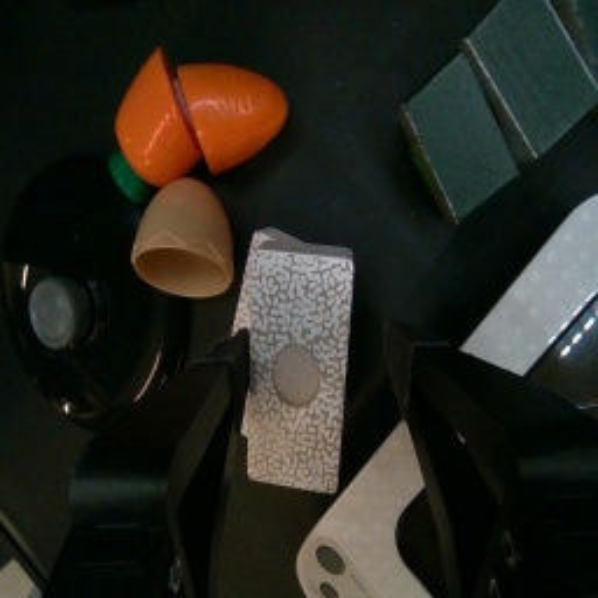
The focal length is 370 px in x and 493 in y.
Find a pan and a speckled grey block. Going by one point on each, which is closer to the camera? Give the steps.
Pan: at (66, 309), depth ≈ 17.2 cm
Speckled grey block: at (293, 356), depth ≈ 14.0 cm
Comparison: 14.0 < 17.2
Closer: speckled grey block
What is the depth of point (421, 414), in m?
0.12
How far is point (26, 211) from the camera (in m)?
0.18
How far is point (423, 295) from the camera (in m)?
0.16
